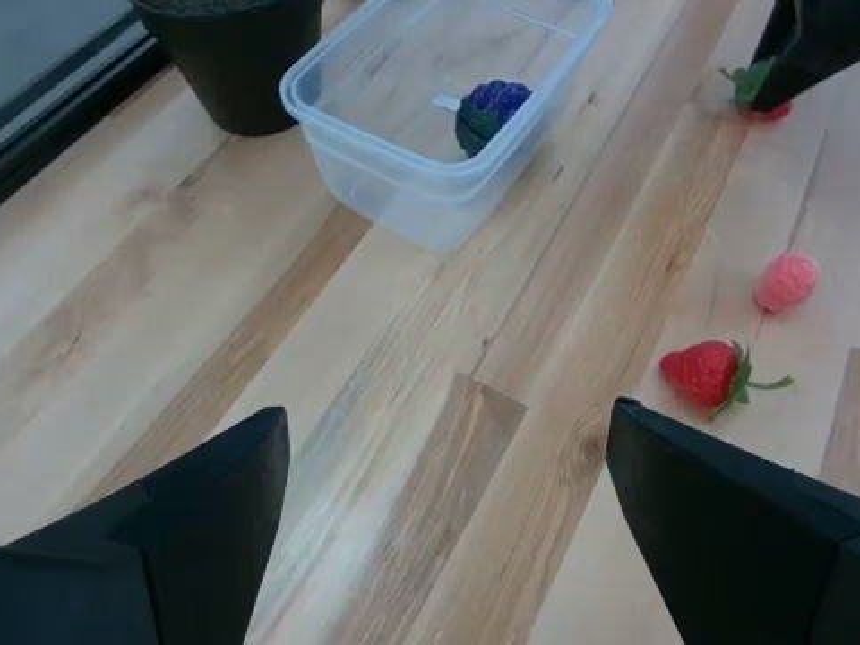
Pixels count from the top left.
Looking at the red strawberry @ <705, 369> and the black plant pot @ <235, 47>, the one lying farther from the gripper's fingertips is the black plant pot.
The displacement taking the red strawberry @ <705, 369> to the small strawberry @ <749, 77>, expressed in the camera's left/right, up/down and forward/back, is 8 cm to the right, 18 cm up and 10 cm forward.
